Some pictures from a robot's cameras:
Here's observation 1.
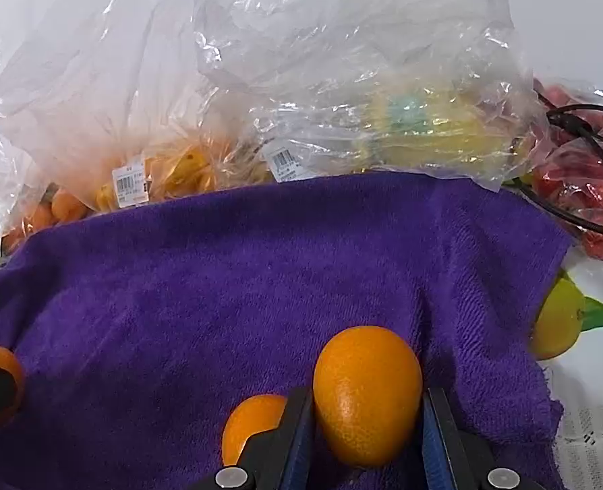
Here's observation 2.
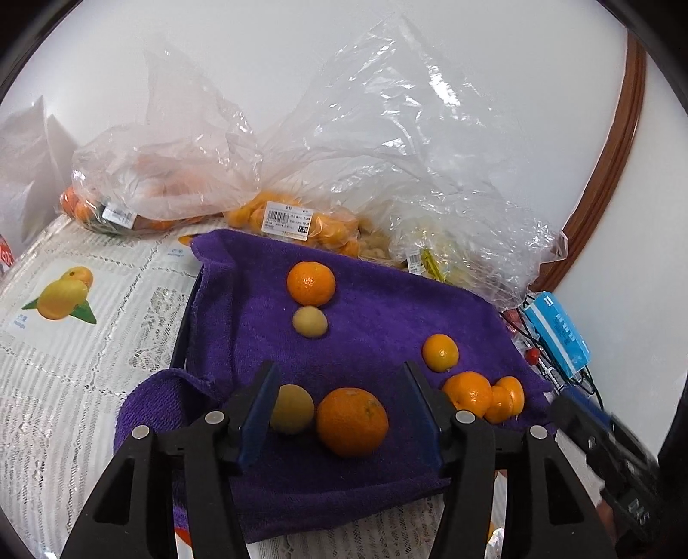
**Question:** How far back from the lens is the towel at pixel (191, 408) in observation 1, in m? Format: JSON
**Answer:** {"value_m": 0.167}

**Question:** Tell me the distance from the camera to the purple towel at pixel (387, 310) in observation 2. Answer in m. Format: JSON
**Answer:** {"value_m": 0.270}

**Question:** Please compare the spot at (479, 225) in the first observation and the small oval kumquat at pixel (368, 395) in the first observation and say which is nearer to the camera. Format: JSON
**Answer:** {"value": "small oval kumquat at pixel (368, 395) in the first observation"}

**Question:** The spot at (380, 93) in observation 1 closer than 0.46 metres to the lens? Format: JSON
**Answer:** {"value": true}

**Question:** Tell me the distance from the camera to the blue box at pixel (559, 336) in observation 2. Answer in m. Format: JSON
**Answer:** {"value_m": 0.327}

